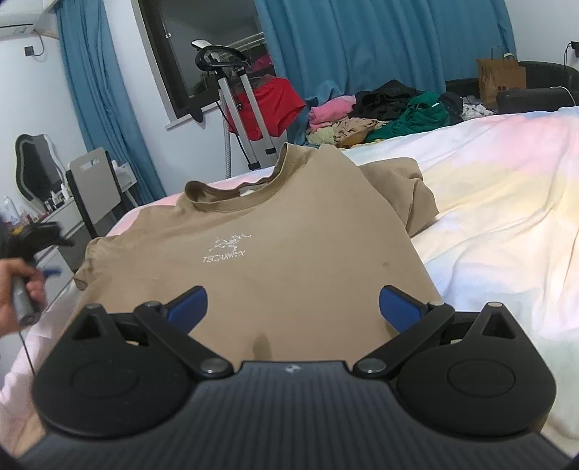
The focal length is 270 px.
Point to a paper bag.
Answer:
(501, 80)

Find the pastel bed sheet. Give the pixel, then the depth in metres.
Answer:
(499, 203), 0.255 metres

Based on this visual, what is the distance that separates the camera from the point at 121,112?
1.468 metres

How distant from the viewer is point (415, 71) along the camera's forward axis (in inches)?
47.70

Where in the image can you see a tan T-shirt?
(275, 253)

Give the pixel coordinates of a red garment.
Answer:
(268, 105)

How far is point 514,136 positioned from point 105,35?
7.377 feet

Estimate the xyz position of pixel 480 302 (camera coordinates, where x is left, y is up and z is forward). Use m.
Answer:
(-0.148, -0.062, 0.171)

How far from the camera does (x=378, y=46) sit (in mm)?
1197

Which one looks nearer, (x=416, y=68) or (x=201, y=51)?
(x=201, y=51)

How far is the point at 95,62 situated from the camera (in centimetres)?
122.2

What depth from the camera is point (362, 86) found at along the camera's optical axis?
4.379 feet

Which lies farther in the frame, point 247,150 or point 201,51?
point 247,150

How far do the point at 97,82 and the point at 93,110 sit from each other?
0.678ft

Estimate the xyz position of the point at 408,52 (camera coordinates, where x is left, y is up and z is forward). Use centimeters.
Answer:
(-62.8, 96.0, 116.7)

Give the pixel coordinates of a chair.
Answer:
(96,188)

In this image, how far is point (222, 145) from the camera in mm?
1624

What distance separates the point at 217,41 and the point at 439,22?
136.3 centimetres

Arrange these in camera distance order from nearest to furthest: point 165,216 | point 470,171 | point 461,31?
point 470,171 → point 165,216 → point 461,31

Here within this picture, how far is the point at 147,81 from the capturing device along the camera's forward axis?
1.433 m

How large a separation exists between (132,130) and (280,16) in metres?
1.220

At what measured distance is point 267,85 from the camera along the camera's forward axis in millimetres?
1118
